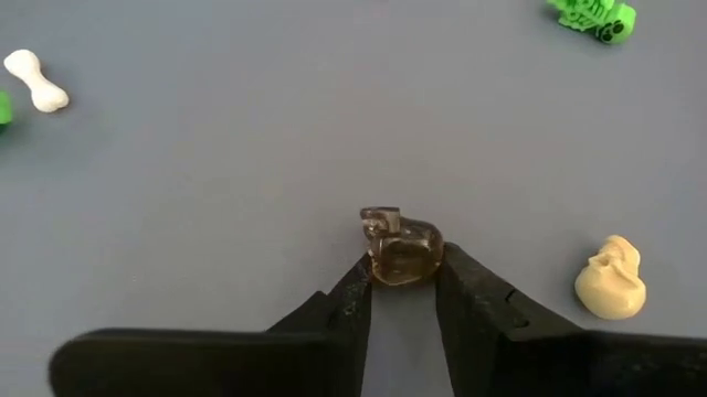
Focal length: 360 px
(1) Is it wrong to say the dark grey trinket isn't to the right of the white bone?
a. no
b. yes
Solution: b
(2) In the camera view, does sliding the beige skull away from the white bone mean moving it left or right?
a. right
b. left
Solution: a
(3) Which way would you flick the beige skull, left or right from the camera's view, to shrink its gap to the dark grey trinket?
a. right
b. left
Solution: b
